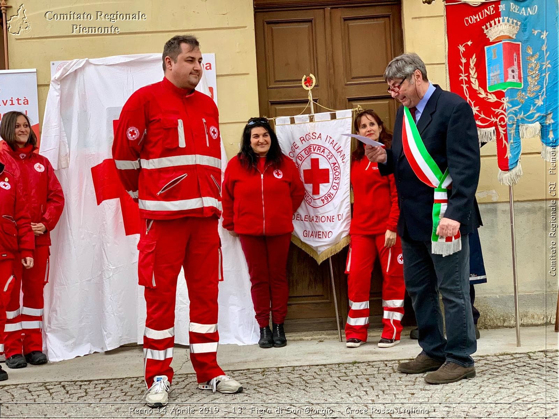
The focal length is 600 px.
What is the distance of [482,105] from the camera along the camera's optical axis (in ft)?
14.9

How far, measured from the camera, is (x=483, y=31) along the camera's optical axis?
4535 mm

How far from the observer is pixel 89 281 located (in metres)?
5.11

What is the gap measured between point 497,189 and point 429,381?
2481 mm

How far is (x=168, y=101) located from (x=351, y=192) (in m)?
2.21

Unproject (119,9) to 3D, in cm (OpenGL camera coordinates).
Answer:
(-144, 180, -543)

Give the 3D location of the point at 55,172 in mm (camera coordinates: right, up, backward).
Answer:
(-1924, 316, -5184)

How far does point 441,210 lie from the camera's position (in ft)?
11.3

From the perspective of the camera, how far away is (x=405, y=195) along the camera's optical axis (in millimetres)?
3652

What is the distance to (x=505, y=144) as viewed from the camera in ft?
14.8

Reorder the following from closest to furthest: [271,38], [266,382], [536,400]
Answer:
[536,400] → [266,382] → [271,38]

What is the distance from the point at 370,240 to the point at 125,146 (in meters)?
2.35

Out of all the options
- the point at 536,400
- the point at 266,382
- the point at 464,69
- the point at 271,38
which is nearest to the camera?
the point at 536,400

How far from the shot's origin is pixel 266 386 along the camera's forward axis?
11.9 feet

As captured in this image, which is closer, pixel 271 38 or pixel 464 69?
pixel 464 69

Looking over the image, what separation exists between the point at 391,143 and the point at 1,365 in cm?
356

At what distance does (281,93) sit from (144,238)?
2.58 m

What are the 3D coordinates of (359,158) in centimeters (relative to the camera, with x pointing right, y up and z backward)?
(68, 43, -514)

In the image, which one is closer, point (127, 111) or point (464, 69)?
point (127, 111)

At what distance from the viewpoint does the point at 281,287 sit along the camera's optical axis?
201 inches

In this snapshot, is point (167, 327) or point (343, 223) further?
point (343, 223)

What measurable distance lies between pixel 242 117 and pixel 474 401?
10.7 ft

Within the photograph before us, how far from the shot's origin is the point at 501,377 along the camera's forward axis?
3.47 metres
